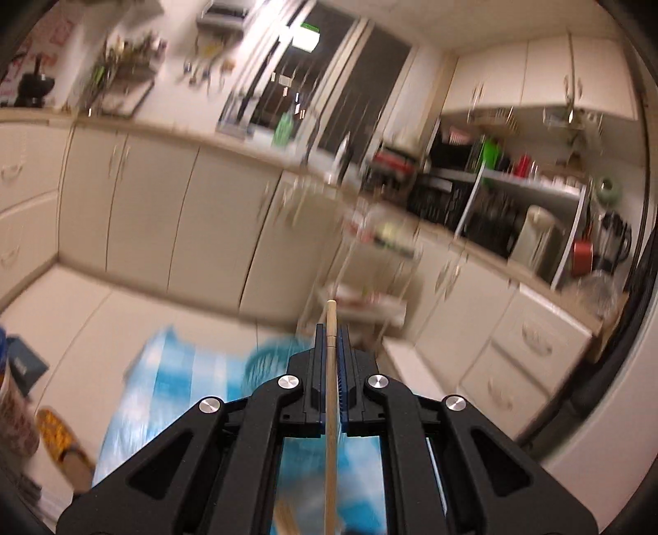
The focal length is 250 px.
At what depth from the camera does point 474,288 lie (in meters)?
0.883

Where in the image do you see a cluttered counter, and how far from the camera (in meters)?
(494, 214), 1.121 meters

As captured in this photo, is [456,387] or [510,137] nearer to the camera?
[456,387]

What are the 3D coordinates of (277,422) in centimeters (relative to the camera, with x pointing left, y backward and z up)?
(1.5, -6.6, -4.7)

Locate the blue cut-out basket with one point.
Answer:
(263, 362)

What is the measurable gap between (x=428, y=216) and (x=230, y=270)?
1.179 meters

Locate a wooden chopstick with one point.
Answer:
(330,395)

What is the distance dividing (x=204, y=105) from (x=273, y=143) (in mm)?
527

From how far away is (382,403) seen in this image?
0.075 m

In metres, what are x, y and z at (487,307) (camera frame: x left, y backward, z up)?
(-0.599, -0.808, -0.147)

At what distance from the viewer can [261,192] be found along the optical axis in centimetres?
99.1

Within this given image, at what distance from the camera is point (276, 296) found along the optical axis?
1181 mm

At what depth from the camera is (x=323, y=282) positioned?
1.182 m

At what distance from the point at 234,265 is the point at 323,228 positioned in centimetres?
42.7

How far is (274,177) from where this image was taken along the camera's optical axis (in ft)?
3.222

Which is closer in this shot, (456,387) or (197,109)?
(456,387)

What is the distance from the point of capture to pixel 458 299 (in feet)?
3.125

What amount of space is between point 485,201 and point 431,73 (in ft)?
3.905

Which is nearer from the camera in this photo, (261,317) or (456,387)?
(456,387)

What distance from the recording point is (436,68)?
142.5 centimetres
